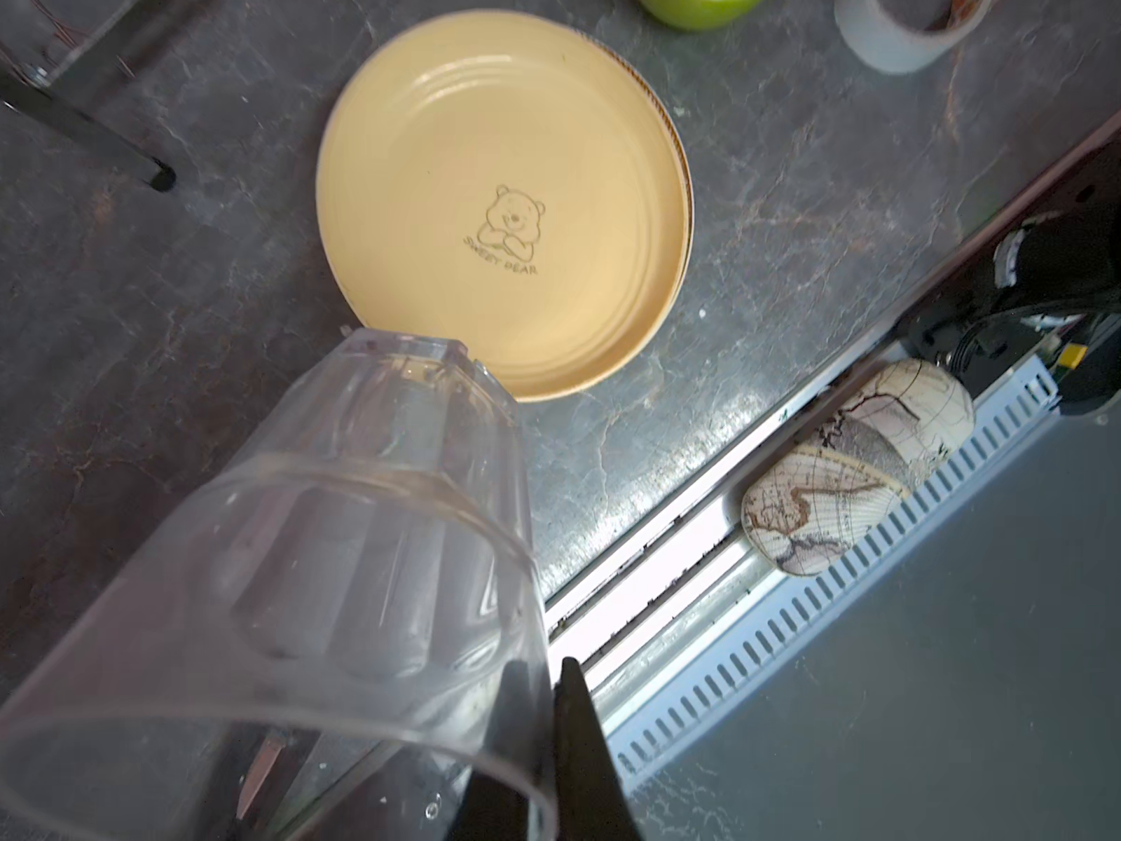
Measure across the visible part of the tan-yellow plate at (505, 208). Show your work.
Physical size ≈ 20.2 cm
Edges: (333, 111), (681, 280)
Size in the image = √((681 - 333)² + (280 - 111)²) = 387 px
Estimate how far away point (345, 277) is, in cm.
24.1
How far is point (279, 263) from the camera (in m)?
0.302
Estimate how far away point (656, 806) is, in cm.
32.3
